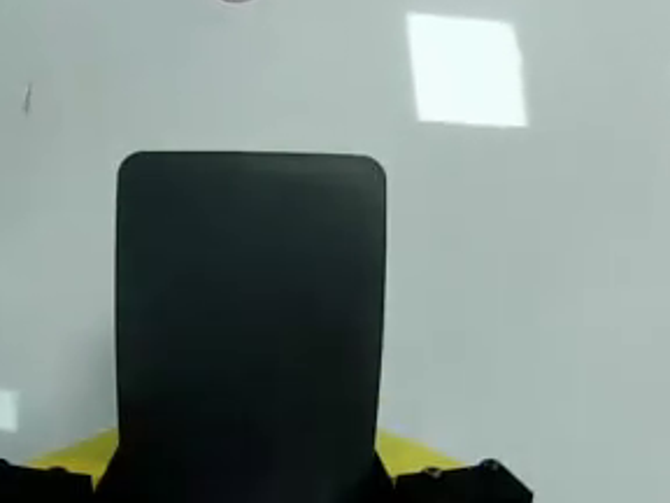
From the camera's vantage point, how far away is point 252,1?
0.209m

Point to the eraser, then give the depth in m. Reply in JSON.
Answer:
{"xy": [252, 394], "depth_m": 0.084}

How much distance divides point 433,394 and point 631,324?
11.6 cm

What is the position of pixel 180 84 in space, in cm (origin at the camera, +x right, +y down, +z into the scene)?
(-6.7, -7.6, 20.4)

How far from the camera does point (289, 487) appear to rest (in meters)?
0.085

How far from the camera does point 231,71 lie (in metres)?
0.207

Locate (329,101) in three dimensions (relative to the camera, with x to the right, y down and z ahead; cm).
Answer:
(-0.1, -6.6, 21.1)

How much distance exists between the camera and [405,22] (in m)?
0.216

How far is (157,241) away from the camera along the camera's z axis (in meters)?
0.081

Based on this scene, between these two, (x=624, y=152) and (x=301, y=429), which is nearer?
(x=301, y=429)

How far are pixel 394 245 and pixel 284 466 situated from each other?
0.137 metres

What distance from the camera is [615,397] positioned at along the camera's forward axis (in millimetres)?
221

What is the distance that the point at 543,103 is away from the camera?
8.72 inches

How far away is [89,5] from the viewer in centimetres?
20.1

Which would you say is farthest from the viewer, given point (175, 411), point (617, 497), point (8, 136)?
point (617, 497)

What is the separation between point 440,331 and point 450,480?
13.2 centimetres

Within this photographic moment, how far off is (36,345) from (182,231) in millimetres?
164

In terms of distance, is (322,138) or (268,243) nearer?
(268,243)
